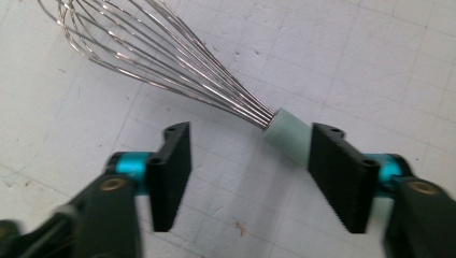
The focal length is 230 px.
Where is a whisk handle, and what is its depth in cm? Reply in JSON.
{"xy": [287, 133], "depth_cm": 14.3}
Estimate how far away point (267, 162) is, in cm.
15.6
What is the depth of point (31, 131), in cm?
16.9
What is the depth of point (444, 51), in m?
0.160
